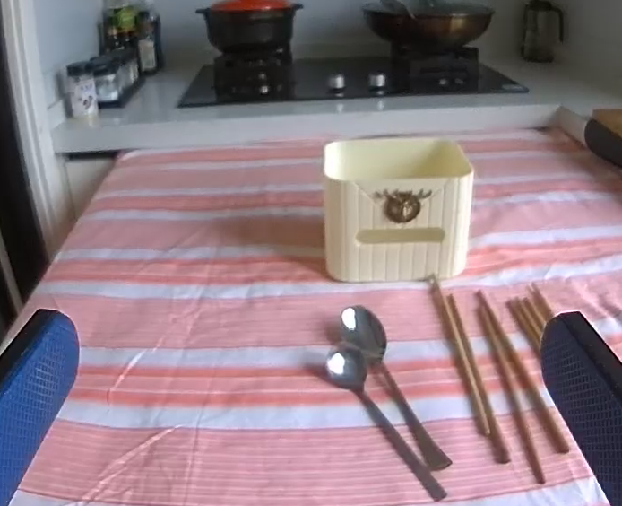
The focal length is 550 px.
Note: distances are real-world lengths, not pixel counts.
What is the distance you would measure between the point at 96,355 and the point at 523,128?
89.6 centimetres

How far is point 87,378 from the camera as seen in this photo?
1.579 ft

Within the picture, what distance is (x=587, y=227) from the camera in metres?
0.69

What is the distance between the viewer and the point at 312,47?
58.40 inches

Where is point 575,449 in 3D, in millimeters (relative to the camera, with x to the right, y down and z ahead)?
(206, 164, 386)

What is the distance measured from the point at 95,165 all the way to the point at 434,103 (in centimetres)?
68.3

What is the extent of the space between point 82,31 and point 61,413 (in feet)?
3.32

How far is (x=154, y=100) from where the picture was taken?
1.13 meters

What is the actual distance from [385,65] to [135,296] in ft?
3.17

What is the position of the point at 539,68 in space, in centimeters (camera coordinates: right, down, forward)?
(61.1, -46.8, 131.7)

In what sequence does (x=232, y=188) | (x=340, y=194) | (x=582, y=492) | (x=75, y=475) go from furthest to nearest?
(x=232, y=188) → (x=340, y=194) → (x=75, y=475) → (x=582, y=492)

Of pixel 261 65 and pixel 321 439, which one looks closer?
pixel 321 439

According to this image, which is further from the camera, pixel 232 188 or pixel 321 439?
pixel 232 188

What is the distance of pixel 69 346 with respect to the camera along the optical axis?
10.9cm

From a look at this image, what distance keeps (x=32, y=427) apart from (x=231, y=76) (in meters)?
1.18

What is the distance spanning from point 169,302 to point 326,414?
0.23 metres

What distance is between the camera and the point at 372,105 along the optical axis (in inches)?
41.18

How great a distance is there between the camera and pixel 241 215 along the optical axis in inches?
30.23

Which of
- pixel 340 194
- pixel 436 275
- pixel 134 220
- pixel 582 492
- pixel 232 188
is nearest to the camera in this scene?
pixel 582 492

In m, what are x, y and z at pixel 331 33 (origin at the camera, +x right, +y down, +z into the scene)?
(0.058, -0.612, 1.468)

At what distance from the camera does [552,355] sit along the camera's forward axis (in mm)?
108

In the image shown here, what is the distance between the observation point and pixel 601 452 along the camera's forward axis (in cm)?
8.6

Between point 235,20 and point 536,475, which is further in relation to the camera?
point 235,20
